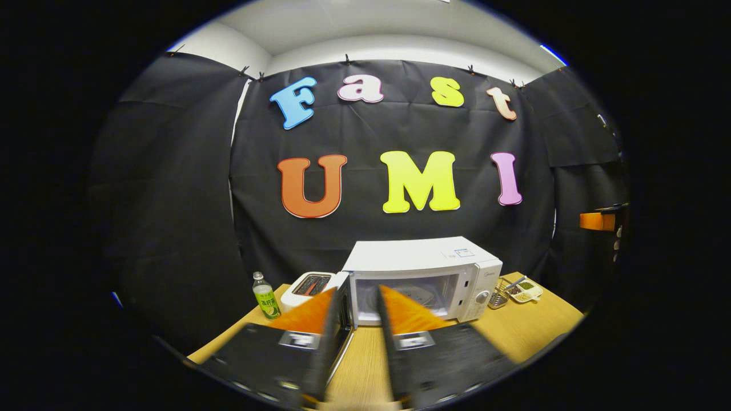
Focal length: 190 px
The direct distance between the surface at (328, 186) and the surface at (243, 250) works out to 0.513m.
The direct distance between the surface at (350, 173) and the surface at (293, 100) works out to 0.534m.
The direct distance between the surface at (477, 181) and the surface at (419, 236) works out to 0.378m.
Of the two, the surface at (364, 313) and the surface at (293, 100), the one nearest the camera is the surface at (364, 313).
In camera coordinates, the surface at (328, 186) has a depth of 0.710m.
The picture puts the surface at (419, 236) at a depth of 0.713m.
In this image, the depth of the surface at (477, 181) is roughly 0.682m.
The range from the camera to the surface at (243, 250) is 0.674m.
